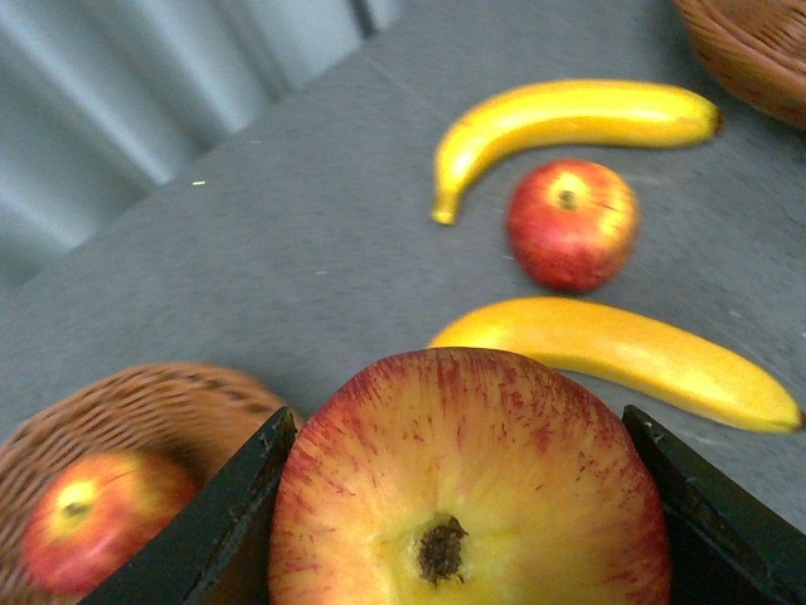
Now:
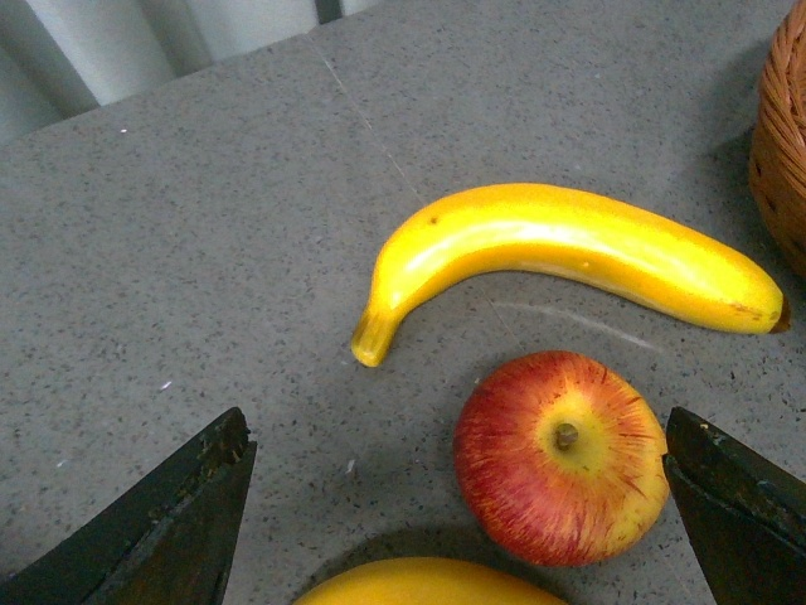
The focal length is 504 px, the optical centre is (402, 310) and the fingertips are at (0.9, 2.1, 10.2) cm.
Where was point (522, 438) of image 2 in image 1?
[538, 202]
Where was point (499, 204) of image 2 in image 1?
[508, 103]
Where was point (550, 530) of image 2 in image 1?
[565, 241]
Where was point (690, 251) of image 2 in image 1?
[641, 94]
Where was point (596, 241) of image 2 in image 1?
[577, 107]
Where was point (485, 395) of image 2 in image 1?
[515, 192]
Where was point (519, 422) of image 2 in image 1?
[535, 195]
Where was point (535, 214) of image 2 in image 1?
[534, 102]
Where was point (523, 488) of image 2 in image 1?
[544, 226]
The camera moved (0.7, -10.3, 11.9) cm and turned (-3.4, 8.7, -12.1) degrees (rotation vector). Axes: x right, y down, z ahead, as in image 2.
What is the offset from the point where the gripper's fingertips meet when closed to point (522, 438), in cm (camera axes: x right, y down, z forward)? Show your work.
Same point in image 1: (538, 202)
Lens distortion: small
Without the rotation = (538, 202) rotated by (3.4, -8.7, 12.1) degrees = (482, 197)
Parallax in y = 197 - 438 = -241 px
Pixels from centre = 197 - 310 = -113 px
Depth = (focal length * move down - pixels from centre * move ahead) / parallax = (504 * (-10.3) - (-113) * 11.9) / (-241) = (-5191.2 - (-1344.7)) / (-241) = -3846.5 / (-241) = 16.0 cm
Right of the camera = (x - centre x) * depth / focal length = (522 - 402) * 16.0 / 504 = 3.8 cm
Down from the camera = (y - centre y) * depth / focal length = (438 - 310) * 16.0 / 504 = 4.1 cm
From the fingertips = (right, down, depth) - fingertips = (3.8, 4.1, 16.0) - (0.9, 2.1, 10.2) = (2.9, 2.0, 5.8) cm
If I closed now, would that point be between the fingertips? no
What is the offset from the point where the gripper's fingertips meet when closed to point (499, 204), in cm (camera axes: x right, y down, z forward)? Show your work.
Same point in image 1: (508, 103)
Lens distortion: small
Without the rotation = (508, 103) rotated by (3.4, -8.7, 12.1) degrees = (476, 92)
Parallax in y = 92 - 204 = -112 px
Pixels from centre = 92 - 310 = -218 px
Depth = (focal length * move down - pixels from centre * move ahead) / parallax = (504 * (-10.3) - (-218) * 11.9) / (-112) = (-5191.2 - (-2594.2)) / (-112) = -2597 / (-112) = 23.2 cm
Right of the camera = (x - centre x) * depth / focal length = (499 - 402) * 23.2 / 504 = 4.5 cm
Down from the camera = (y - centre y) * depth / focal length = (204 - 310) * 23.2 / 504 = -4.9 cm
From the fingertips = (right, down, depth) - fingertips = (4.5, -4.9, 23.2) - (0.9, 2.1, 10.2) = (3.6, -7.0, 13.0) cm
If I closed now, would that point be between the fingertips? no
